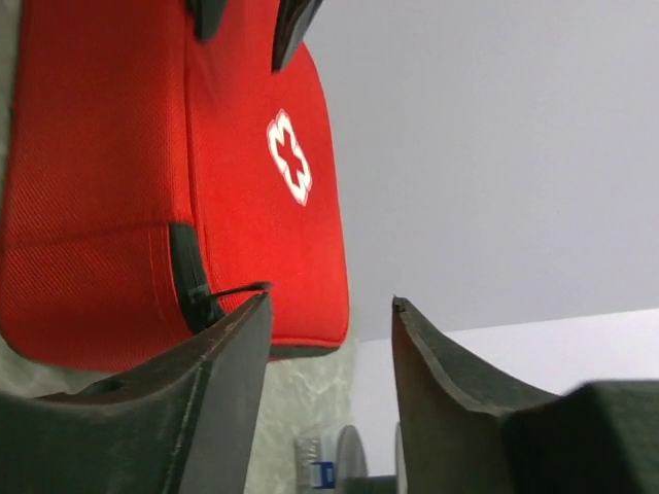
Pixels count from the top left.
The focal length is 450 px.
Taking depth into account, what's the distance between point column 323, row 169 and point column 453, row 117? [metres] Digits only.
0.483
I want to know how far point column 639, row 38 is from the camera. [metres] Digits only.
0.656
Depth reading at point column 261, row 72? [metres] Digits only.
0.276
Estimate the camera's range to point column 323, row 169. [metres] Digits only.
0.363
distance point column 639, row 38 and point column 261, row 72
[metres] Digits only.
0.676
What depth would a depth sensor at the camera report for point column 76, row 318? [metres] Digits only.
0.175
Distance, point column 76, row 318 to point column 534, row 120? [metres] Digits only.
0.764
